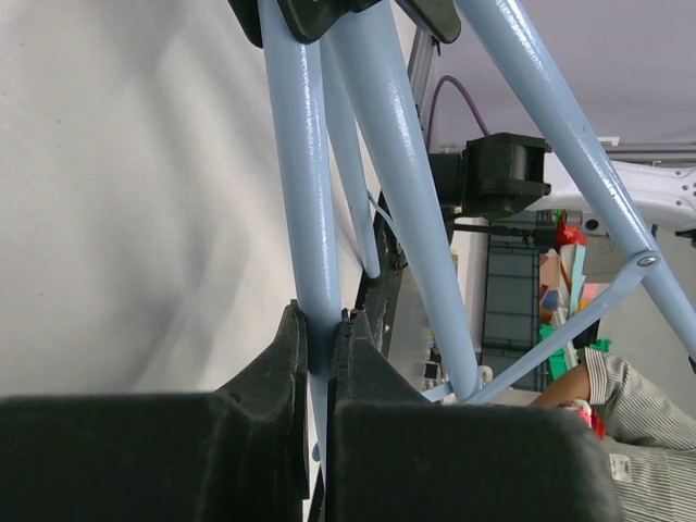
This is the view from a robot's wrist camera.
Q1. For this image, determine the depth of pixel (164, 126). Use inches. Leave out the unit.
A1. 5.2

Q2. What is the depth value of pixel (319, 317) (inches)? Leave out the unit.
A2. 4.9

Q3. Which one is deeper in the image, pixel (324, 26) or pixel (221, 223)?
A3. pixel (221, 223)

